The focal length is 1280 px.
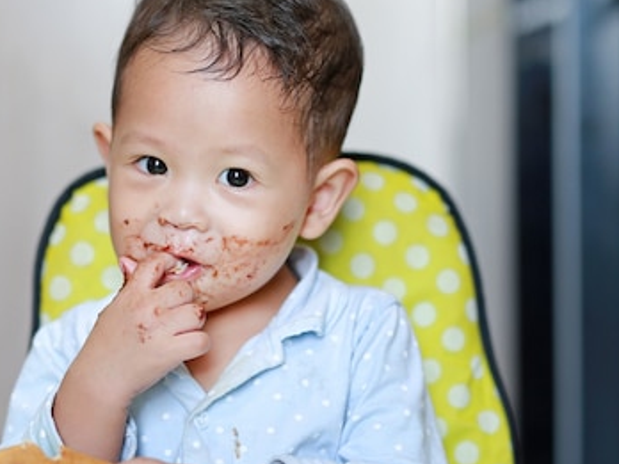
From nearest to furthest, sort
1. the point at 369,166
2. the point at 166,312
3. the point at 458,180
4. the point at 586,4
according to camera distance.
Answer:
the point at 166,312, the point at 369,166, the point at 586,4, the point at 458,180

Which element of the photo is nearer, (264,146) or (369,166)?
(264,146)

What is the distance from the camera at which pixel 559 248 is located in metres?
2.35

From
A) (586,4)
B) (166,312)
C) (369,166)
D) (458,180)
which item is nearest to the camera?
(166,312)

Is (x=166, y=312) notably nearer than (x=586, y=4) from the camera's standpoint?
Yes

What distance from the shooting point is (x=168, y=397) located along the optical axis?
39.3 inches

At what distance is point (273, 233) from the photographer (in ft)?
3.13

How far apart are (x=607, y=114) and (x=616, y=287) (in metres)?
0.30

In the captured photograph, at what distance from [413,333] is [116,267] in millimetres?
280

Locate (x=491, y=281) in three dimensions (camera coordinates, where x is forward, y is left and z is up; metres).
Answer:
(2.79, -0.39, -0.11)

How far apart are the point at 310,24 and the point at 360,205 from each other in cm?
26

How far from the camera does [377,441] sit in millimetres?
962

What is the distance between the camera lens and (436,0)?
301cm

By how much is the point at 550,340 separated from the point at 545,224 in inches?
8.7

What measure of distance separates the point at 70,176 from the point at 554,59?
122 centimetres

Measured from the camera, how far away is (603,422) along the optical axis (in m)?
2.25

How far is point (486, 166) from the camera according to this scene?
2.77 metres

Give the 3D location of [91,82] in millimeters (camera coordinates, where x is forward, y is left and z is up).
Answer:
(3006, 515, 354)

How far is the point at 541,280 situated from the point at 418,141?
2.04ft

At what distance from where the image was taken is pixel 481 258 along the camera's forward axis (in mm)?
2798

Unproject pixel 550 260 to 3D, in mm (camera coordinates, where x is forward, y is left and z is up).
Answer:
(2441, -452, -54)

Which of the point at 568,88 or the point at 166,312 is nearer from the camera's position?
the point at 166,312

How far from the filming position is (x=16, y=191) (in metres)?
3.00
